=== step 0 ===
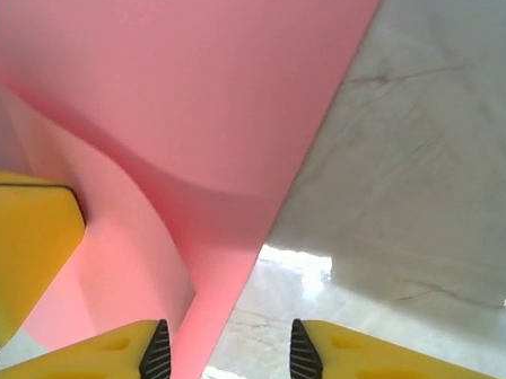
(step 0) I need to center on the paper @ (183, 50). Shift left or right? Left
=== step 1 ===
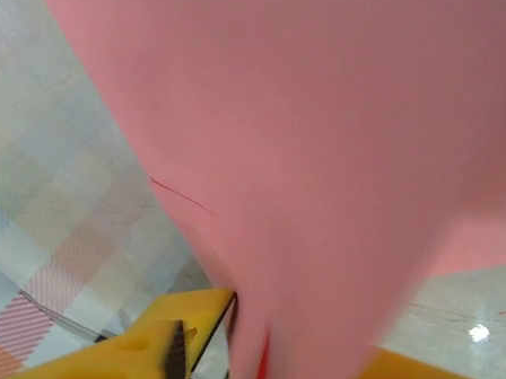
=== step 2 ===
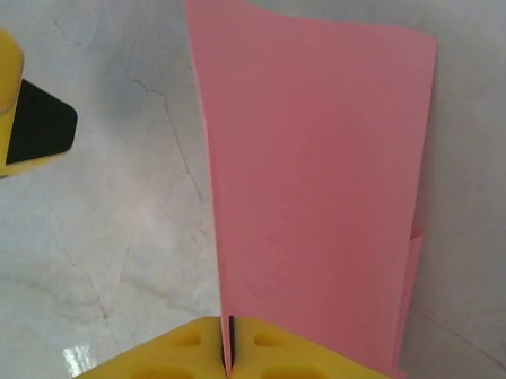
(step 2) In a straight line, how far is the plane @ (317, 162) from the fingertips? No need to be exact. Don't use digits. Seventy-six millimetres
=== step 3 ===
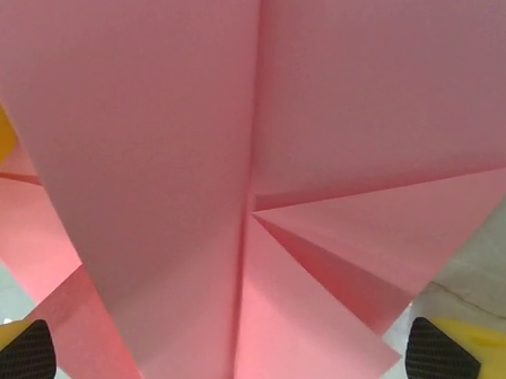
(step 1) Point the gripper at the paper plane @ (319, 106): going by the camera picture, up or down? Up
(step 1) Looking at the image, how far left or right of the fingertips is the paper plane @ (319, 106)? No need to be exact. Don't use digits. Right seventeen millimetres
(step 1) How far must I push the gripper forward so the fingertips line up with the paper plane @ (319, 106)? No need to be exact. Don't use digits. Fifteen millimetres
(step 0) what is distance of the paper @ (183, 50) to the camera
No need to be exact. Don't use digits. One hundred four millimetres
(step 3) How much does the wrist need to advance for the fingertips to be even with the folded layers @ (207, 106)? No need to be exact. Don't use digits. Seventeen millimetres
